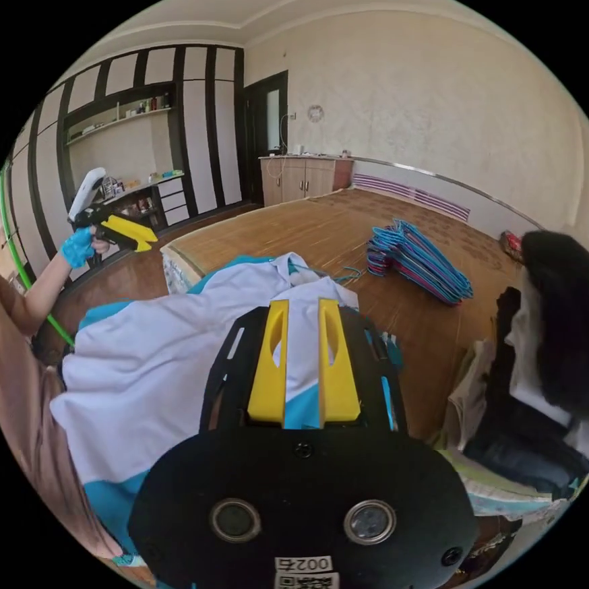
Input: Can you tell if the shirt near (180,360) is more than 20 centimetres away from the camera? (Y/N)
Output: Y
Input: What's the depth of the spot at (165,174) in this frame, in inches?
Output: 90.7 inches
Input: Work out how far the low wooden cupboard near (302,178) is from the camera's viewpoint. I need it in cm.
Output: 198.1 centimetres
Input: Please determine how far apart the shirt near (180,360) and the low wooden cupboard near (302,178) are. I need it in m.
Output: 2.241 metres
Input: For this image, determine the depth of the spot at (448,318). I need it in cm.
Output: 45.0 centimetres
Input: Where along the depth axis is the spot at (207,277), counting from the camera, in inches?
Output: 21.3 inches
